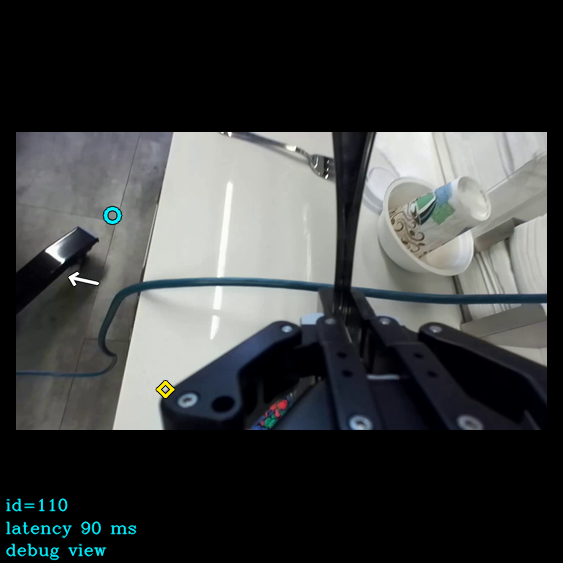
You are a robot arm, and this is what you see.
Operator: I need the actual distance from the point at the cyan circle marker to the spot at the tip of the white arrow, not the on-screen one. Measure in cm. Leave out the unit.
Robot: 30.0
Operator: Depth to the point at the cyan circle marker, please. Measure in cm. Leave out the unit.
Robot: 122.4
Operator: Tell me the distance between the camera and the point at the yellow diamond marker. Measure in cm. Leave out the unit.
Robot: 27.7
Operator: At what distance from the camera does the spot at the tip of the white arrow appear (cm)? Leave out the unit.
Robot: 107.3
